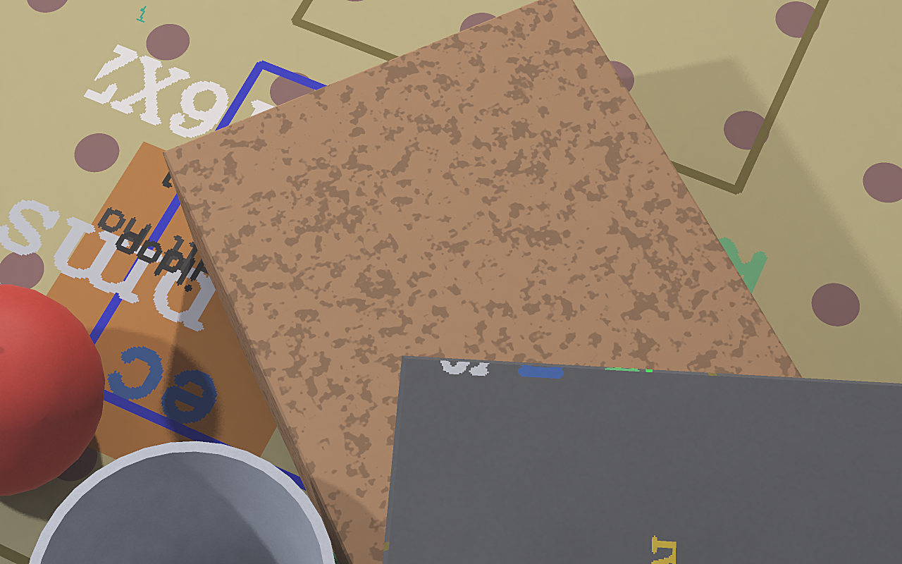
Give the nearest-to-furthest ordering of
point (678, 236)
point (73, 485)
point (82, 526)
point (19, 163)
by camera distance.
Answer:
point (82, 526) < point (678, 236) < point (73, 485) < point (19, 163)

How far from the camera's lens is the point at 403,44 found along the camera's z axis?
0.619 meters

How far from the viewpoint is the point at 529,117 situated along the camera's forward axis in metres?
0.533

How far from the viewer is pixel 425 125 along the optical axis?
1.749ft

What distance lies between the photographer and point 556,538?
24.6 cm

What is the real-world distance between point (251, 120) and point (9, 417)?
11.6 centimetres

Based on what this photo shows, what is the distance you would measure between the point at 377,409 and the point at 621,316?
0.076 meters

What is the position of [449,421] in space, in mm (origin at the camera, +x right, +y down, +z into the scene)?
(0, 20, 254)

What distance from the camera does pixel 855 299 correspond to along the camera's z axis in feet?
1.868

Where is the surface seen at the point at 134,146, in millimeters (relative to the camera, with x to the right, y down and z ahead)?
(-110, -47, 603)

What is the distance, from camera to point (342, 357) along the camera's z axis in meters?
0.499

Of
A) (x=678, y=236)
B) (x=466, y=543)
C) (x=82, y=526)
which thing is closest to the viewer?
(x=466, y=543)

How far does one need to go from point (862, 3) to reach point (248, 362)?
0.254m

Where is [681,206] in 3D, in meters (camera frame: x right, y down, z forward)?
(0.069, -0.023, 0.518)

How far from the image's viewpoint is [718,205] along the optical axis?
0.586 metres

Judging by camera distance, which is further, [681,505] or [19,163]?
[19,163]

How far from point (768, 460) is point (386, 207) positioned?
0.283 meters

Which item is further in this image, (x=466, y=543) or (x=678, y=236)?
(x=678, y=236)

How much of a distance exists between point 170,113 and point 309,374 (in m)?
0.152

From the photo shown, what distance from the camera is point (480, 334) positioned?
50.1cm

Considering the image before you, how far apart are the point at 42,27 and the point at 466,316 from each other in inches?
8.69

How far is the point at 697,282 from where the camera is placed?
1.662 feet

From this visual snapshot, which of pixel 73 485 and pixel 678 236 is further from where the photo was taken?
pixel 73 485
